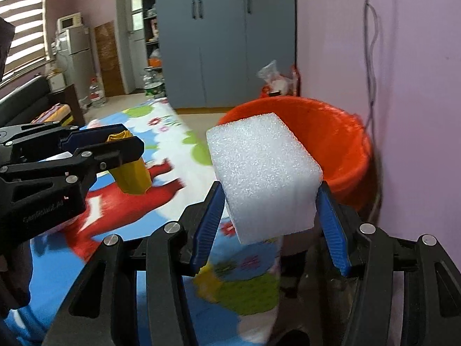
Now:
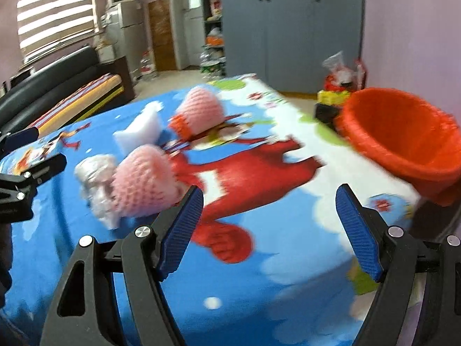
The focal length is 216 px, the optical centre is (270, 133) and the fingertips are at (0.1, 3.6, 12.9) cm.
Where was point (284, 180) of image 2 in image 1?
[146, 203]
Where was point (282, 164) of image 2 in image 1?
[150, 187]
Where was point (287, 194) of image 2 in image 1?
[144, 215]
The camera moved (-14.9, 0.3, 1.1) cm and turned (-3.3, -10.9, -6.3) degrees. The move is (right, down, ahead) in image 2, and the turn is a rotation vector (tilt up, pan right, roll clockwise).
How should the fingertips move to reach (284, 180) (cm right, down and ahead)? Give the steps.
In image 1: (146, 203)
Lens distortion: too large to triangulate
Estimated depth ≈ 27.5 cm
Right of the camera = (x - centre x) * depth / focal length = (284 - 270) * 27.5 / 216 = 1.8 cm
Down from the camera = (y - centre y) * depth / focal length = (180 - 133) * 27.5 / 216 = 6.0 cm
Offset = (right, down, depth) - fingertips = (1.8, 6.0, 27.5) - (0.1, 3.6, 12.9) = (1.7, 2.4, 14.6) cm
If I closed now, would that point be between the fingertips? no
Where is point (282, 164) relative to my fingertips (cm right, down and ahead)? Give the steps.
In image 1: (150, 187)
Lens distortion: too large to triangulate
Estimated depth ≈ 30.3 cm
Right of the camera = (x - centre x) * depth / focal length = (282 - 270) * 30.3 / 216 = 1.7 cm
Down from the camera = (y - centre y) * depth / focal length = (164 - 133) * 30.3 / 216 = 4.3 cm
Offset = (right, down, depth) - fingertips = (1.7, 4.3, 30.3) - (0.1, 3.6, 12.9) = (1.6, 0.7, 17.4) cm
If I closed now, would that point be between the fingertips? no
